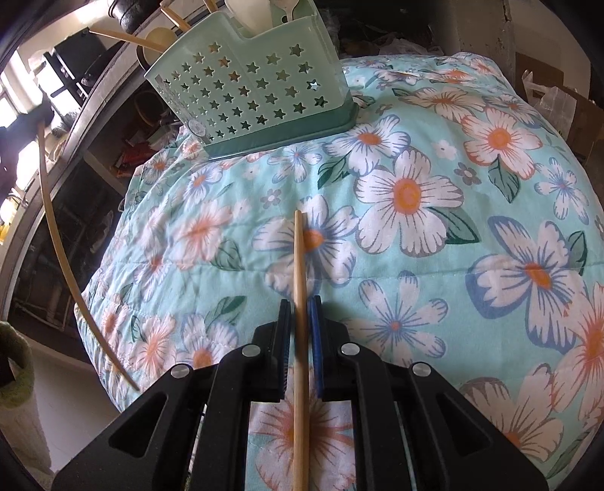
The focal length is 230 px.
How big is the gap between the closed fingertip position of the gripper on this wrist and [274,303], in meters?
0.016

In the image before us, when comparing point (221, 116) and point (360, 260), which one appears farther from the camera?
point (221, 116)

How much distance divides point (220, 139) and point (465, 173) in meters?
0.224

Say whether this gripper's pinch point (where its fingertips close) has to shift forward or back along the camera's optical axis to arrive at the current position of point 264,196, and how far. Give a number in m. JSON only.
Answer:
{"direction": "forward", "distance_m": 0.039}

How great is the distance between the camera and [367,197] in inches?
5.10

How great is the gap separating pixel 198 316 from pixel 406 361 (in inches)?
5.05

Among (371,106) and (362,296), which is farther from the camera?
(371,106)

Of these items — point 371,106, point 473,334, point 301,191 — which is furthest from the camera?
point 371,106

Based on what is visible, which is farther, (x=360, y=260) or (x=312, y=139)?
(x=312, y=139)

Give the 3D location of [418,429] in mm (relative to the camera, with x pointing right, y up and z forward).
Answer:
(36, -55, 48)

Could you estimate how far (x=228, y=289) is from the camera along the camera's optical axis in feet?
0.472

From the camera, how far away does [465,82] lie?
16.0 centimetres

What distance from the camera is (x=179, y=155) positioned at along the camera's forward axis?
0.304 metres

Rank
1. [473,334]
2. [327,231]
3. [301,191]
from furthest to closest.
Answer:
[301,191] > [327,231] > [473,334]

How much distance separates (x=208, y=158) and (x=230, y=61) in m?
0.138

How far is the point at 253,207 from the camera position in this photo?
6.60 inches

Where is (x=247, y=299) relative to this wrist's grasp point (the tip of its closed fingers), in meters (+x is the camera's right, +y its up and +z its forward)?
(-0.033, 0.007, 0.006)

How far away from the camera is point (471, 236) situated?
9.1cm

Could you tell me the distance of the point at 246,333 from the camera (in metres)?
0.123

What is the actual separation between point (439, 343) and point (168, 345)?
0.167 m

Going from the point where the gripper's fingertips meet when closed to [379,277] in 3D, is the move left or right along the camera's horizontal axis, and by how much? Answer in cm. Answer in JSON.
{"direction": "right", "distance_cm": 3.9}

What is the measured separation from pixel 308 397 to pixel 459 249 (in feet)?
0.331

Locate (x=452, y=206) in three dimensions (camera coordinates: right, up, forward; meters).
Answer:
(0.081, 0.023, 0.102)

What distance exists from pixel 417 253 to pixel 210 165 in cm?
22.4

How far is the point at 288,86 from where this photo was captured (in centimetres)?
15.0

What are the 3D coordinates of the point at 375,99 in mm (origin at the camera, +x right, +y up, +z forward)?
(75, 149, 186)

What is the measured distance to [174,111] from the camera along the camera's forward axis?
0.644 ft
